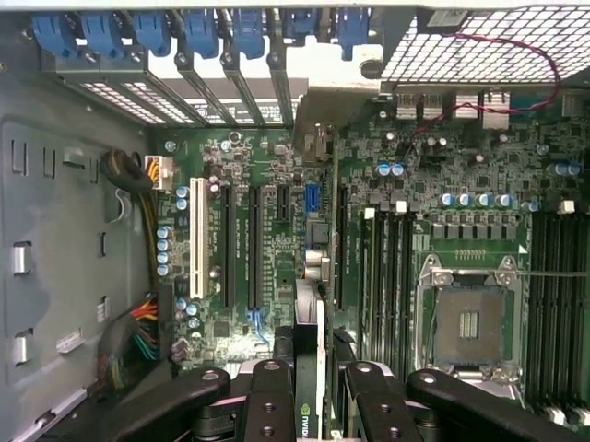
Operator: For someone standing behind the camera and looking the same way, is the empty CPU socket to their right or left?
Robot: right
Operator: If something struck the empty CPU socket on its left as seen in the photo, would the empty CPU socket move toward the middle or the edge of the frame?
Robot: the edge
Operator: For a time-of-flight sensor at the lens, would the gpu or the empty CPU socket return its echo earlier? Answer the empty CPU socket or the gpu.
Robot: the gpu
